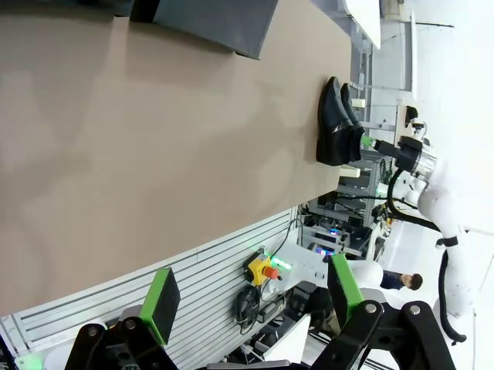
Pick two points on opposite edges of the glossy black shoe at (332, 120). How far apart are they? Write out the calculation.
Real span ≈ 9.8 cm
Edge pixels: (318, 120), (351, 122)
Span in pixels = √((351 - 318)² + (122 - 120)²) = 33 px
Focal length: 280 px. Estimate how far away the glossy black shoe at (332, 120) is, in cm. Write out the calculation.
Depth = focal length × real span / span in pixels = 280 × 9.8 / 33 = 83.2 cm
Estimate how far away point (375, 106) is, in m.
3.670
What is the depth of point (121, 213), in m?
0.376
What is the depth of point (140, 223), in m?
0.407
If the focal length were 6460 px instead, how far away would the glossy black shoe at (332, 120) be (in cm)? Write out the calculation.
Depth = focal length × real span / span in pixels = 6460 × 9.8 / 33 = 1918.4 cm
